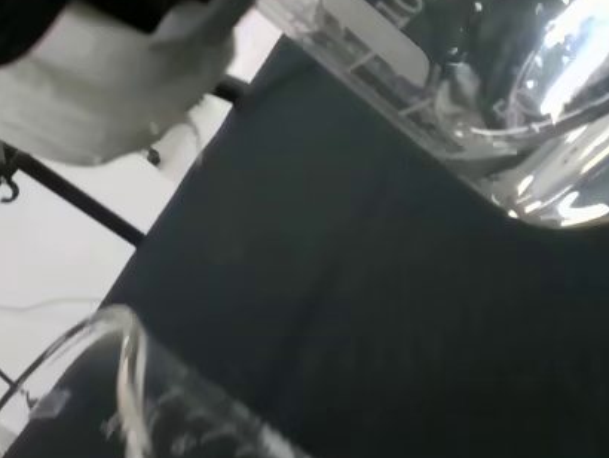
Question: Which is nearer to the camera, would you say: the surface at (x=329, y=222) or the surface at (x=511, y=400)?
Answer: surface at (x=511, y=400)

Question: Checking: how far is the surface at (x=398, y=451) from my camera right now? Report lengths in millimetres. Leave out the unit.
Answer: 257

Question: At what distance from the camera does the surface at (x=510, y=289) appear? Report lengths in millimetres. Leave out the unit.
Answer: 268

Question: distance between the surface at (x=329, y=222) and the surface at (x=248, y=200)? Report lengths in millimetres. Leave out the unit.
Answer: 96

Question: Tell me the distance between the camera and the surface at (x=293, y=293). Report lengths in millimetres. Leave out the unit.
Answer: 364

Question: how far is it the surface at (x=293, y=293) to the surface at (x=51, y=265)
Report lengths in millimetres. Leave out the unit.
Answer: 1585

